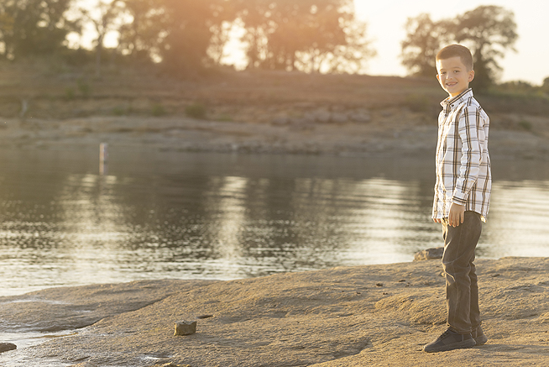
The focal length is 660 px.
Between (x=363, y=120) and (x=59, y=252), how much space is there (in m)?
48.2

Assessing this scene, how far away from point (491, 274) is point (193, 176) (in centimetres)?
1952

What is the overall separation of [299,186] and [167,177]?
520 cm

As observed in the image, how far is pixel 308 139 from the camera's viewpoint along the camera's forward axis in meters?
53.0

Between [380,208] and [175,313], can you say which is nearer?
[175,313]

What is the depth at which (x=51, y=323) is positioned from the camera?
626 cm

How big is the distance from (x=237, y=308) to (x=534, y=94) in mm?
79790

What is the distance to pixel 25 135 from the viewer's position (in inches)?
1917

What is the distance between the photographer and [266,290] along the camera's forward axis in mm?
6730

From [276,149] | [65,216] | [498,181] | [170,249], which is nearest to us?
[170,249]

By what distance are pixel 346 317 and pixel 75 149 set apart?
142 ft

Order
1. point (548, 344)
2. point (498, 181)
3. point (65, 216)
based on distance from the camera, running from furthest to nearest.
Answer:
1. point (498, 181)
2. point (65, 216)
3. point (548, 344)

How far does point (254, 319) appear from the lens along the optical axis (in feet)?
19.7

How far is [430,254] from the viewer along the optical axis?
29.1 feet

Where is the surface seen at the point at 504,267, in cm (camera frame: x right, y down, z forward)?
(259, 95, 738)

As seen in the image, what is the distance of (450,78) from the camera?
4702 mm

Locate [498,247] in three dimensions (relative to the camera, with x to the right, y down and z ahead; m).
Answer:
(4.16, 1.19, 12.16)

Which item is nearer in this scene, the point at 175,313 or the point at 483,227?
the point at 175,313

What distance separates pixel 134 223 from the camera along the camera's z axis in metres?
13.9

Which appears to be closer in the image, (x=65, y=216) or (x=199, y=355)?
(x=199, y=355)

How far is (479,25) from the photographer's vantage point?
7491cm

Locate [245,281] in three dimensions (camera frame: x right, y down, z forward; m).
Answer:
(-0.32, 1.10, 7.38)

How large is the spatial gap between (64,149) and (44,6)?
33.6 meters
